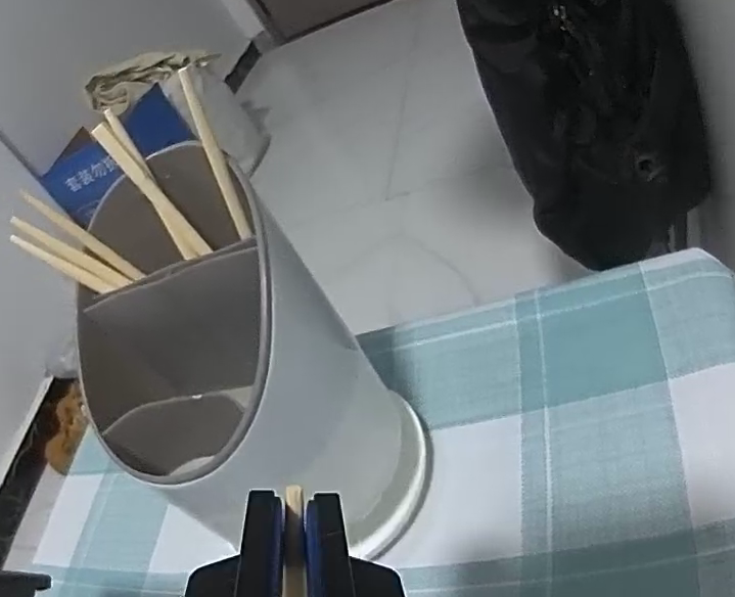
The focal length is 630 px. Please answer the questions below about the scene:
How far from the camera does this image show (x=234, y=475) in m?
0.22

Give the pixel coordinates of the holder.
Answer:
(238, 375)

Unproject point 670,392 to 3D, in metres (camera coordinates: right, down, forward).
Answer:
(0.141, 0.040, 0.266)

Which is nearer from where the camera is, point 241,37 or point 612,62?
point 612,62

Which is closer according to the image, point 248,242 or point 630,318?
point 248,242

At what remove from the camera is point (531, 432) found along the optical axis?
0.948 ft

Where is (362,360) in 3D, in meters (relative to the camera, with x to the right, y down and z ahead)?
(-0.002, 0.026, 0.270)

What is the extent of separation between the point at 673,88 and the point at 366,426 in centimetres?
32.2

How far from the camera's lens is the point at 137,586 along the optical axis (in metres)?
0.32

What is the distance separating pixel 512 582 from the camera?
24.0 centimetres

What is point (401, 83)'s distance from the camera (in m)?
1.70

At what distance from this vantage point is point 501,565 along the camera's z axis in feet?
0.81

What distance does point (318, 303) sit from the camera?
9.64 inches

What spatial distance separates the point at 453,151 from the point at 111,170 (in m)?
0.76

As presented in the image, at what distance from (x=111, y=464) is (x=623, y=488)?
0.34m

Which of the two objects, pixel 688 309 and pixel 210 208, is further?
pixel 688 309

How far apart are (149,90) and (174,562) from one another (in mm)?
1304

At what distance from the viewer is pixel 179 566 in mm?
321
